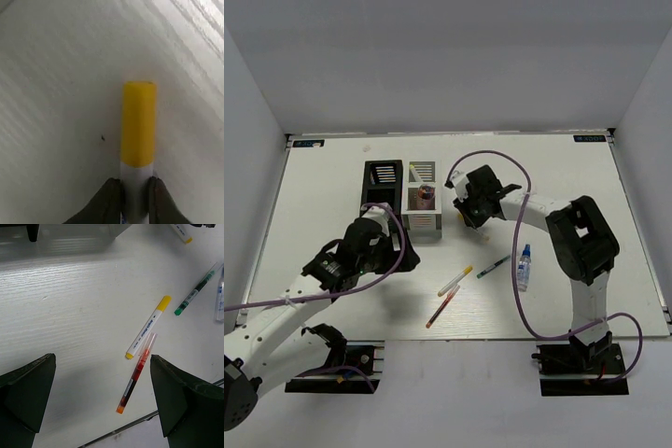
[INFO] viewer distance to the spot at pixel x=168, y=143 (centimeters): 14.2
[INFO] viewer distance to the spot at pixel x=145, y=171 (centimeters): 13.7
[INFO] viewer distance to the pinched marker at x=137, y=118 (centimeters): 13.2
